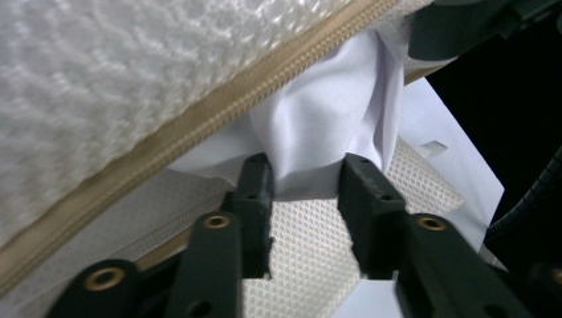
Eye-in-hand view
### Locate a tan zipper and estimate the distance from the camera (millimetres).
(219, 110), 76 mm

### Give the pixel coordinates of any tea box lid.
This photo doesn't show any tea box lid.

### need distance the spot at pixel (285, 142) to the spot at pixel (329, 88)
23 mm

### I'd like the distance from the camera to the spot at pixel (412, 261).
64 mm

